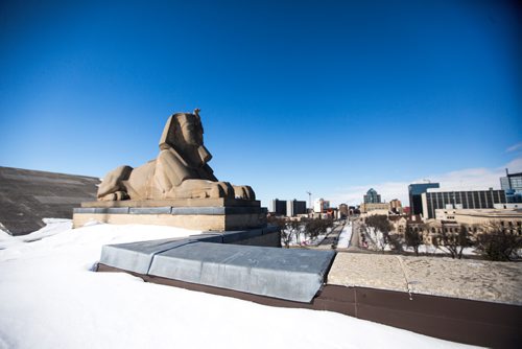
Checking: how far is the gray metal flashing panel seen at (246, 268) from my camera right now in cm? Leave out the unit. -> 259
